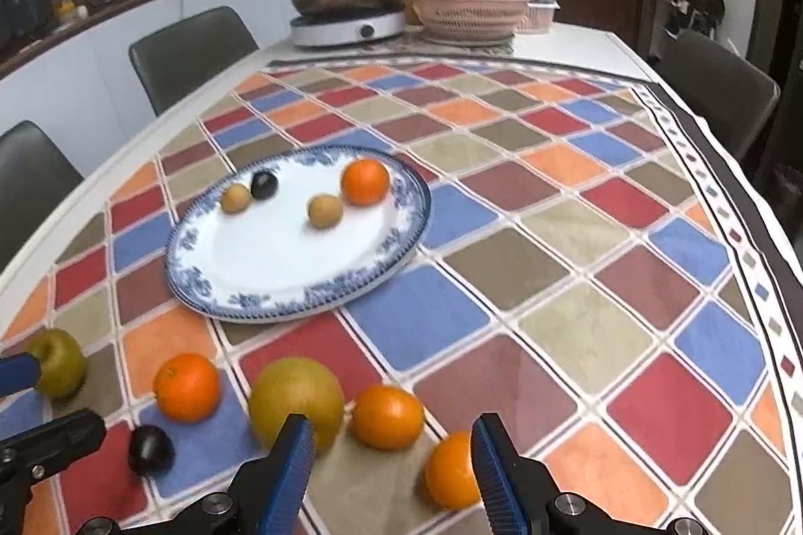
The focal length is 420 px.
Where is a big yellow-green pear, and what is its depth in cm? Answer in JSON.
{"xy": [295, 401], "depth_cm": 17.6}
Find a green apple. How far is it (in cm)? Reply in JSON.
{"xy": [56, 362], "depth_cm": 21.1}
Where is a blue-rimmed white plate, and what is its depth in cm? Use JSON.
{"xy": [250, 311], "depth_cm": 25.3}
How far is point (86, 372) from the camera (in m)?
0.25
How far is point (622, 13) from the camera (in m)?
1.59
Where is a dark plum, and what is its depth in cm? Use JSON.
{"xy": [150, 450], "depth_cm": 18.6}
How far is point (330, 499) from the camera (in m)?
0.19
